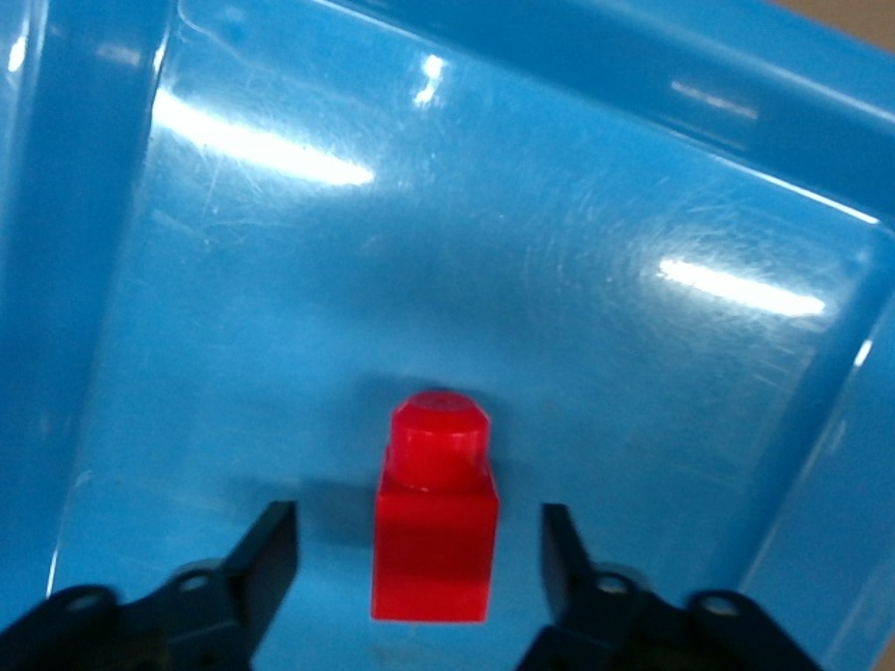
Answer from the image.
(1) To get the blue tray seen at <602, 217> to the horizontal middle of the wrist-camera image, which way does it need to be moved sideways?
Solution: left
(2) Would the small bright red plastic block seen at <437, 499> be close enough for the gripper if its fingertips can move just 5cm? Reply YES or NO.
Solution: YES
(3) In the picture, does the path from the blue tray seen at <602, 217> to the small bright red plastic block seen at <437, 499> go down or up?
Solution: down
